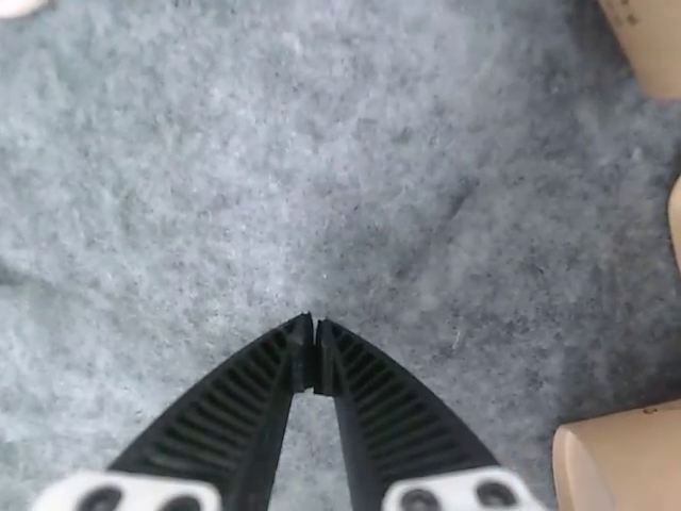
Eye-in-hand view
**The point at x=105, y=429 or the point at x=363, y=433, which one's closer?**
The point at x=363, y=433

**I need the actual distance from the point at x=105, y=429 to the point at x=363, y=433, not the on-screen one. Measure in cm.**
Around 9.1 centimetres

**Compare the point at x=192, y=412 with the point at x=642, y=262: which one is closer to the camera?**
The point at x=192, y=412

